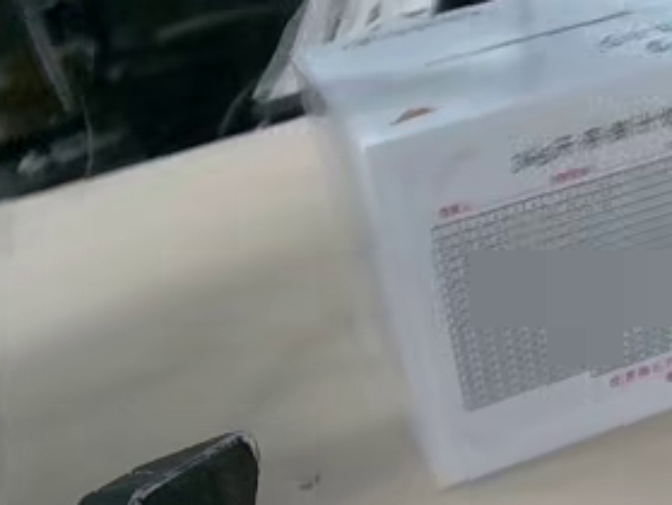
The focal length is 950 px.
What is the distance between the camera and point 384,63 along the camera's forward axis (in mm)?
367

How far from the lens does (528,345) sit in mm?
340

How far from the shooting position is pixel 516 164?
0.316 m

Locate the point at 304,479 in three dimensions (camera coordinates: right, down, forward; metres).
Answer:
(-0.013, 0.092, 0.385)

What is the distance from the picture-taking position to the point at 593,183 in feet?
1.051

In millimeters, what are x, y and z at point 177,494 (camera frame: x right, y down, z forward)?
(-14, 21, 84)

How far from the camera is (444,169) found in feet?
1.029

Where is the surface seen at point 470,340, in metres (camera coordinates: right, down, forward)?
(0.048, 0.031, 0.336)

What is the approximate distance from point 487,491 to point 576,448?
0.043 m

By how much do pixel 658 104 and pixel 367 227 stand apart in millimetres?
107

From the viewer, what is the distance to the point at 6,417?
45.3cm

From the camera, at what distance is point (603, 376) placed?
0.349 m

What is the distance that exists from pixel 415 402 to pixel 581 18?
0.530 ft

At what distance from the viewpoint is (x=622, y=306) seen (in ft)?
1.112

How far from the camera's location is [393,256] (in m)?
0.323
